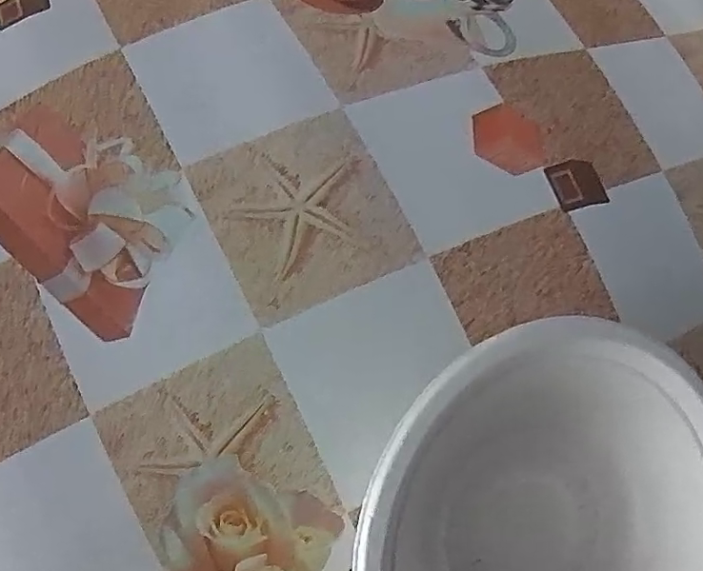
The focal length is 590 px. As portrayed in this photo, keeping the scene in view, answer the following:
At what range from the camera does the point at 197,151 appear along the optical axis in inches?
8.10

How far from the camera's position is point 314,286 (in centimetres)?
19.9

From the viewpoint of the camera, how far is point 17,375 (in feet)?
0.580

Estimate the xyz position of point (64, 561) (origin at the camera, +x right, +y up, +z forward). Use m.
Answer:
(-0.096, -0.088, 0.163)

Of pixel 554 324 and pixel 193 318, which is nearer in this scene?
pixel 554 324

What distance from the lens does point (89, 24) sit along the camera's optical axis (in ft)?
0.709

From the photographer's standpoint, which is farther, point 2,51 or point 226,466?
point 2,51

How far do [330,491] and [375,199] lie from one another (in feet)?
0.337

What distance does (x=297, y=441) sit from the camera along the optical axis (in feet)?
0.607

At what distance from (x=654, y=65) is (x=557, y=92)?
0.071 metres

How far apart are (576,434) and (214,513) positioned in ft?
0.408

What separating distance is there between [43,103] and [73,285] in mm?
81

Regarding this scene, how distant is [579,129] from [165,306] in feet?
0.594

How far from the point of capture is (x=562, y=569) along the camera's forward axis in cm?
18.2

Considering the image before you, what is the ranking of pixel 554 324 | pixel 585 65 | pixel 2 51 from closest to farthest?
pixel 554 324 < pixel 2 51 < pixel 585 65

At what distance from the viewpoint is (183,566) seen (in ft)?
0.554

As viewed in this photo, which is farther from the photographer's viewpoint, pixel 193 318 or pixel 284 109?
pixel 284 109

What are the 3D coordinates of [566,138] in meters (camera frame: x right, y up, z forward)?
(0.089, 0.065, 0.231)

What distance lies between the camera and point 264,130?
0.211 meters

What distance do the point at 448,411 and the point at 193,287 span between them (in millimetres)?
96

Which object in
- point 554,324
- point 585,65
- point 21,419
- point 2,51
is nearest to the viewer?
point 554,324

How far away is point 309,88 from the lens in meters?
0.219

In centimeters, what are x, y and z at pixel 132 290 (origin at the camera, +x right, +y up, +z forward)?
(-7.3, 0.0, 19.0)
